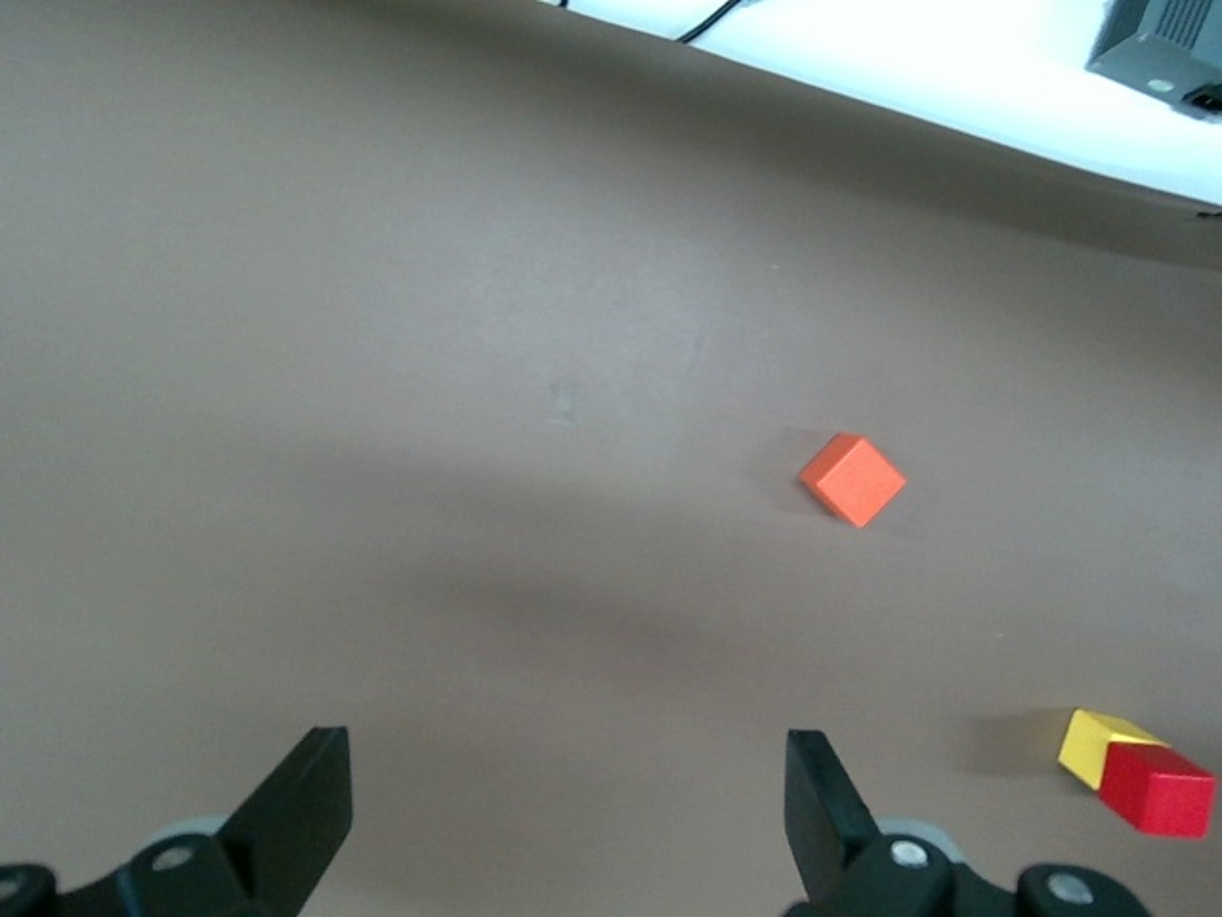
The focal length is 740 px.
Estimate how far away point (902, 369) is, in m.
0.587
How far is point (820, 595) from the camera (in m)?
0.604
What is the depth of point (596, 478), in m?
0.584
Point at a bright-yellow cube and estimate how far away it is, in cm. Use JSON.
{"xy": [1093, 730], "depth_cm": 60.5}
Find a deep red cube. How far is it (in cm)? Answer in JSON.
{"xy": [1152, 788], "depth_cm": 54.4}
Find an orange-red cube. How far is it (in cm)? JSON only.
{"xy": [850, 476], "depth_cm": 54.6}
